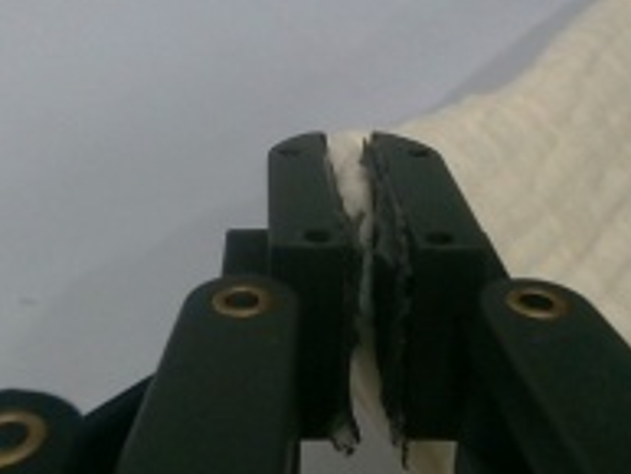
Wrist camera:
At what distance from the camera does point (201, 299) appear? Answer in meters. It's 0.077 m away.
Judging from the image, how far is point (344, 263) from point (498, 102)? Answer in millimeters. About 91 mm, straight-line.
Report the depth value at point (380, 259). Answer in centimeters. It's 9.6 cm away.
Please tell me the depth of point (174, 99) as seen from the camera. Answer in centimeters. The depth is 16.3 cm.
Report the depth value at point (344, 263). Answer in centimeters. About 8.3 cm.
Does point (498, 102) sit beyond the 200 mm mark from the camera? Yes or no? no
